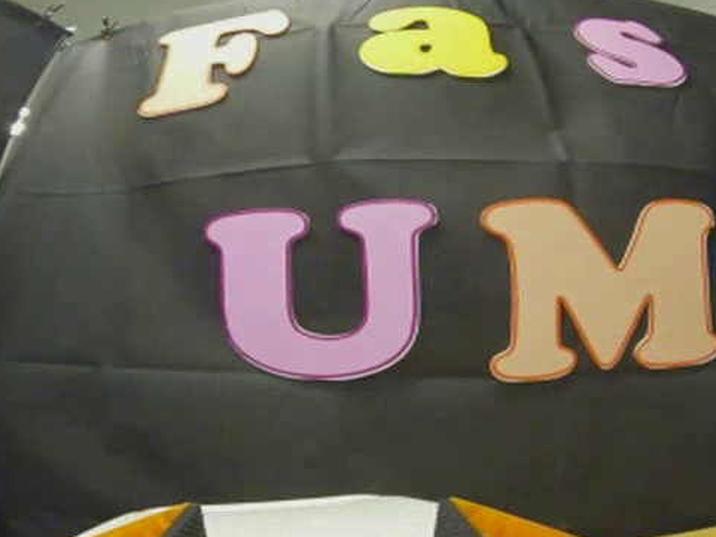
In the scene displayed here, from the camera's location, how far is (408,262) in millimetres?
602

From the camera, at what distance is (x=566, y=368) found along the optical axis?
0.558 meters

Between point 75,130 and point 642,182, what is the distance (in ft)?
3.105

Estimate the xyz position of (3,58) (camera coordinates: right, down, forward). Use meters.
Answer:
(-0.673, -0.505, 0.643)

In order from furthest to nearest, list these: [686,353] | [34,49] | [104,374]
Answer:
[34,49], [104,374], [686,353]

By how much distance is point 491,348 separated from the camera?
1.900 ft

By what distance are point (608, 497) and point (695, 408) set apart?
19.4cm

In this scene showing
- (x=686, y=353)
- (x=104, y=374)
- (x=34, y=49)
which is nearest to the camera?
(x=686, y=353)

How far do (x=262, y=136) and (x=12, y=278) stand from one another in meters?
0.514

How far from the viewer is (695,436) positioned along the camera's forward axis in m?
0.512

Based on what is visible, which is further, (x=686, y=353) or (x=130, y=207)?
(x=130, y=207)

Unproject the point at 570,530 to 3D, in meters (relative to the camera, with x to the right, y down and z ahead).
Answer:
(0.333, 0.428, 0.549)

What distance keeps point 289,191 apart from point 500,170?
0.291m

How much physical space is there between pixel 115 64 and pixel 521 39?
785mm

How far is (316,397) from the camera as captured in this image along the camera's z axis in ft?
2.036

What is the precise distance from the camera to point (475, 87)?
2.148 ft

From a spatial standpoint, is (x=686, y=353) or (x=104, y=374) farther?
(x=104, y=374)

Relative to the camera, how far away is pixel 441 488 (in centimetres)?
58.8

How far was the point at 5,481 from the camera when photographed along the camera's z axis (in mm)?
605

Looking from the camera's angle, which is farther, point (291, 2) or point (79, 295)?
point (291, 2)

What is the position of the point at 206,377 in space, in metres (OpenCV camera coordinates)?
(-0.220, 0.178, 0.641)

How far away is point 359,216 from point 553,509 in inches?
21.66

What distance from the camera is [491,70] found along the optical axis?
66.2cm
